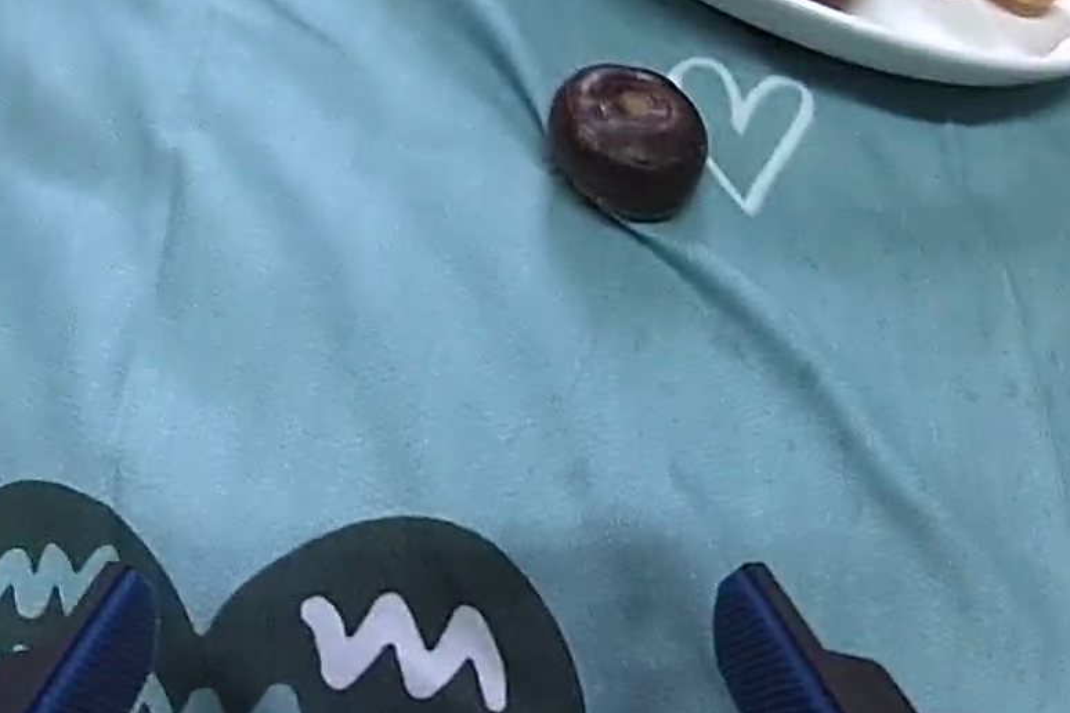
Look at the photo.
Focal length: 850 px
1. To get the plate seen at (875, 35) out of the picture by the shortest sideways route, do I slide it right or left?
Right.
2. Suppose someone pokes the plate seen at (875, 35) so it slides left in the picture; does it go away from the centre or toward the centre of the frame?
Toward the centre.
